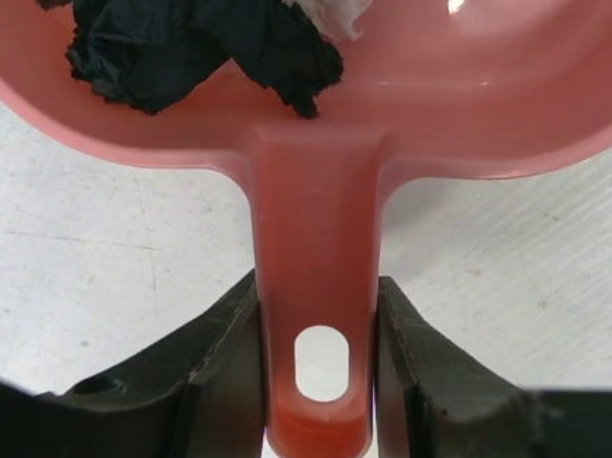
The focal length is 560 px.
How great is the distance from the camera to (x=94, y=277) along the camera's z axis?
7.38 inches

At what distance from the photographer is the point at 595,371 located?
7.59 inches

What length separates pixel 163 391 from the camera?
0.072m

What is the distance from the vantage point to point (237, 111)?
4.76 inches

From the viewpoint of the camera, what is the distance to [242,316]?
0.109m

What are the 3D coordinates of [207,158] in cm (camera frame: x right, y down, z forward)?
(-1.9, -1.4, 10.8)

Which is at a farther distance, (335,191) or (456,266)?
(456,266)

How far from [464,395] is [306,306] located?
53 mm

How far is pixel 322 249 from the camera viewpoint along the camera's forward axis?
0.375ft

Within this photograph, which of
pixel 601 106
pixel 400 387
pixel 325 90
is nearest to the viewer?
pixel 400 387

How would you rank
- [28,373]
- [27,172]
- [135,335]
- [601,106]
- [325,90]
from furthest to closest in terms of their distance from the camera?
[28,373]
[135,335]
[27,172]
[325,90]
[601,106]

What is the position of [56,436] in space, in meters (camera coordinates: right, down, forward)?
(-0.020, 0.017, 0.046)

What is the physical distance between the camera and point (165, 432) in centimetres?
6.3

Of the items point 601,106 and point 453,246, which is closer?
point 601,106

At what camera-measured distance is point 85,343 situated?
8.33 inches

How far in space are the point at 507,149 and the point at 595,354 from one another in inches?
4.73

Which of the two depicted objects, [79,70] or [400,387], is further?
[79,70]

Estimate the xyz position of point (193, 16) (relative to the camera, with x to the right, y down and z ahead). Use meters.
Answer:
(-0.020, -0.039, 0.101)

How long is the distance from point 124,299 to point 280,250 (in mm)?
99

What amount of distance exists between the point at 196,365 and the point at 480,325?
0.407 ft

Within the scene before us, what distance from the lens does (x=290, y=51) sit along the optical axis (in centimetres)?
10.7

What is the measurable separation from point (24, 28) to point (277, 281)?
0.072 metres

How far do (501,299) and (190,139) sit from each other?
0.114m
